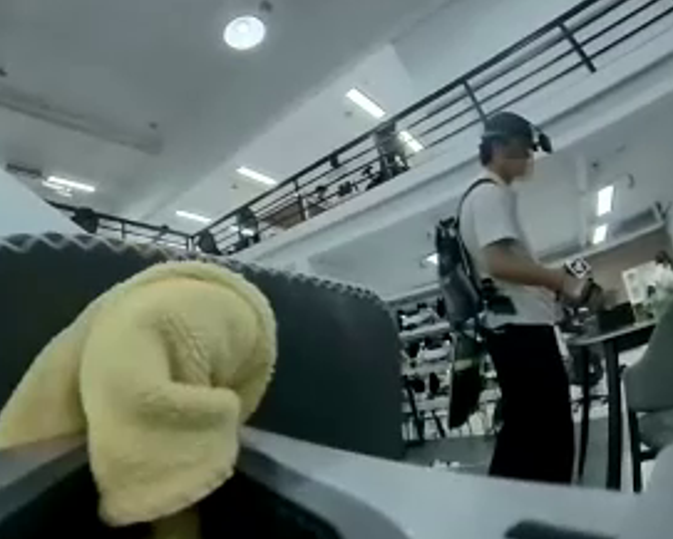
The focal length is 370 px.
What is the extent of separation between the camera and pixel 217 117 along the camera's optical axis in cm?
684.7

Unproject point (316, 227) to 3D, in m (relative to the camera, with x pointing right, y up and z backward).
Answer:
(-0.254, 0.570, -5.262)

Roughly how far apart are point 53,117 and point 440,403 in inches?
316.61

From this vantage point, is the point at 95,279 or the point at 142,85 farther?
the point at 142,85

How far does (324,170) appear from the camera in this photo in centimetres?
595.3

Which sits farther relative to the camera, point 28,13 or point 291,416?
point 28,13

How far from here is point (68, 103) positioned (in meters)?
5.352

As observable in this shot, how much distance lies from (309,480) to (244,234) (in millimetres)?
6670

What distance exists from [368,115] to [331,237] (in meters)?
3.831

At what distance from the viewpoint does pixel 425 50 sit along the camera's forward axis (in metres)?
5.001

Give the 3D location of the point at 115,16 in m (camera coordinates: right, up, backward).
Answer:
(-2.918, 3.903, -4.233)

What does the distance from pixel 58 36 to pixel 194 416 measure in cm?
673.0

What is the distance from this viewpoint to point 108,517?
7.0 cm

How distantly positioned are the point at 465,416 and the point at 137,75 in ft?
21.892

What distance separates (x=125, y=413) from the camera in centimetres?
7.3

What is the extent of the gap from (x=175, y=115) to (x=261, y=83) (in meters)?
1.926

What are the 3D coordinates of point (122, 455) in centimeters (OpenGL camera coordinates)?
(-4.4, -4.5, -7.2)

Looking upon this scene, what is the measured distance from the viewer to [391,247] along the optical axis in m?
5.578

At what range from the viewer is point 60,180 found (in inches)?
278.13

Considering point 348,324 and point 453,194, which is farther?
point 453,194

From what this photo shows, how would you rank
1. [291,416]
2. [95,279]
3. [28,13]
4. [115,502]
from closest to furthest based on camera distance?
[115,502] → [95,279] → [291,416] → [28,13]

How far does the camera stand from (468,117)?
460.7 centimetres

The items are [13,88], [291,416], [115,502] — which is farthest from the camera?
[13,88]
